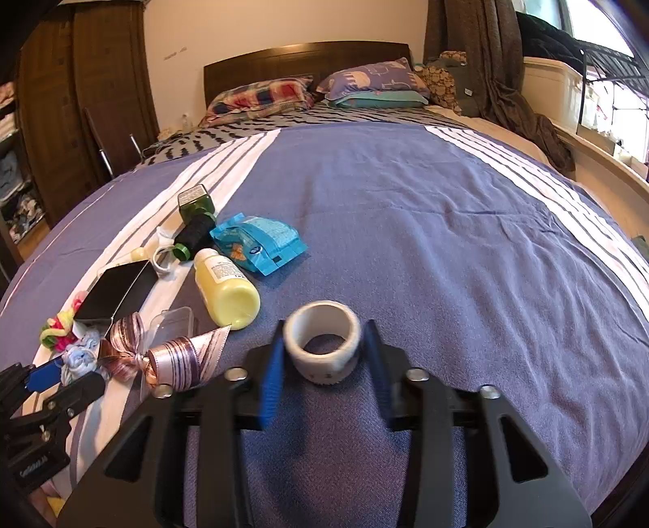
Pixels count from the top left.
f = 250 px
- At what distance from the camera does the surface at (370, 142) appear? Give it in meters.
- 0.475 m
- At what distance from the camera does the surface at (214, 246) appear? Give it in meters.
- 0.219 m
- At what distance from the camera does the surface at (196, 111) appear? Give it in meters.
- 1.456 m
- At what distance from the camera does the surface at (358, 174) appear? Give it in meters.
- 0.326 m
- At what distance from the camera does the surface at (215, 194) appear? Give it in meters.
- 0.322 m
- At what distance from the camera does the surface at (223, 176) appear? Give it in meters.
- 0.389 m
